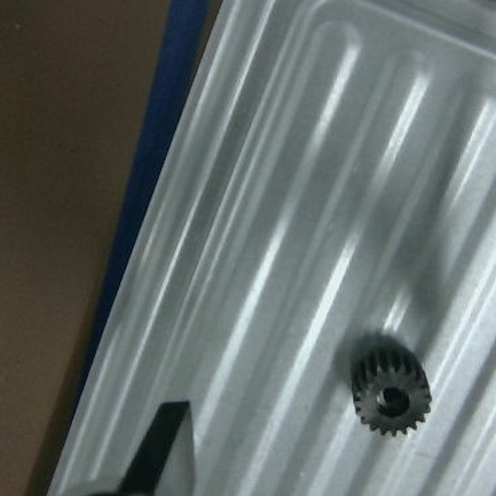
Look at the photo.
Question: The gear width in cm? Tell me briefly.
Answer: That'd be about 2.1 centimetres.

